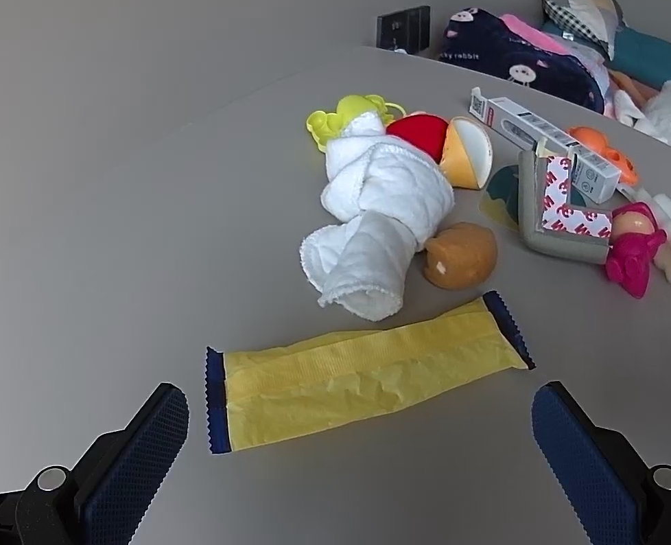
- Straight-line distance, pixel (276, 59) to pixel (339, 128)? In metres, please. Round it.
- approx. 0.19 m
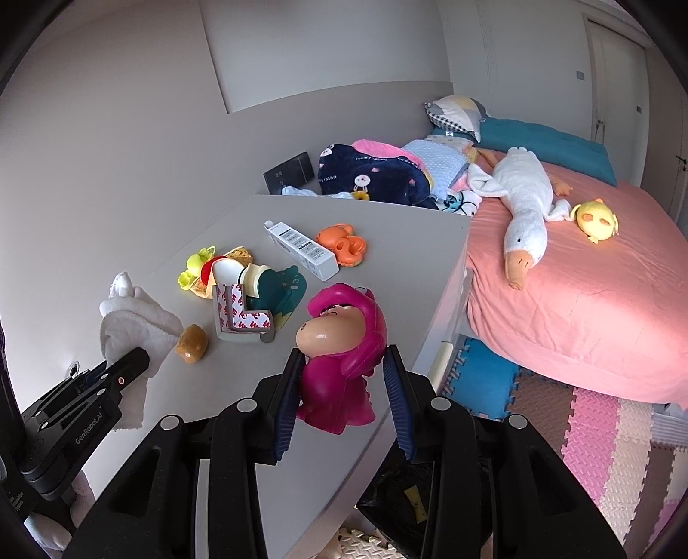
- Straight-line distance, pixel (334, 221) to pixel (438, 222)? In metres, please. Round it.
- approx. 0.16 m
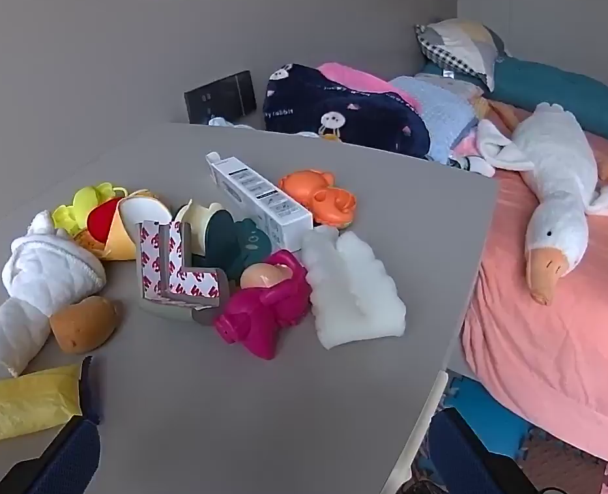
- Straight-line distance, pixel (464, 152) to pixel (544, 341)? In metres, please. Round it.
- approx. 0.48 m
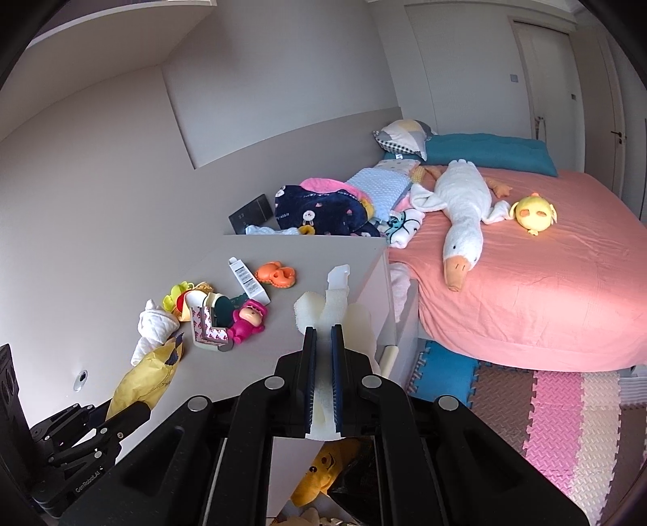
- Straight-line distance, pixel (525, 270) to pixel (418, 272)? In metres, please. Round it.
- approx. 0.38 m
